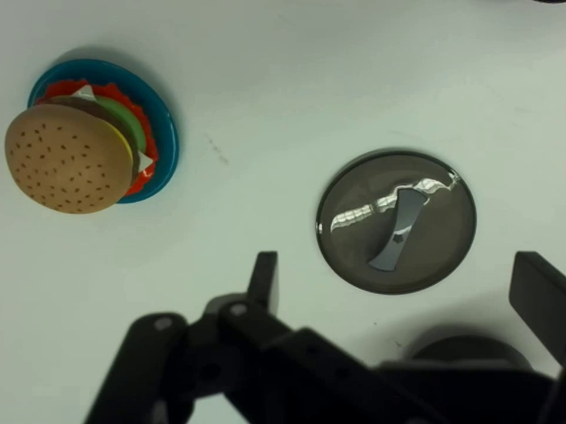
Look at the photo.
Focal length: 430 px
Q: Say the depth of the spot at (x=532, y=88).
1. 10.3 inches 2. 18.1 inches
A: 1. 10.3 inches
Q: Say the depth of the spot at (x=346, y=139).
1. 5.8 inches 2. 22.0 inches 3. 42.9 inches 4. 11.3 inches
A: 4. 11.3 inches
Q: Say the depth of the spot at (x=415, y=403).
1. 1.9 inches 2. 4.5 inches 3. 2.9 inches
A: 3. 2.9 inches
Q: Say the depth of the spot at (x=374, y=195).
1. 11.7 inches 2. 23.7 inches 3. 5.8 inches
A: 1. 11.7 inches
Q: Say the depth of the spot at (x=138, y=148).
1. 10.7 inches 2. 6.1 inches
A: 1. 10.7 inches
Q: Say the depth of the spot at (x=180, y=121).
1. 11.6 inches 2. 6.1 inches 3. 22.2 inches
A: 1. 11.6 inches
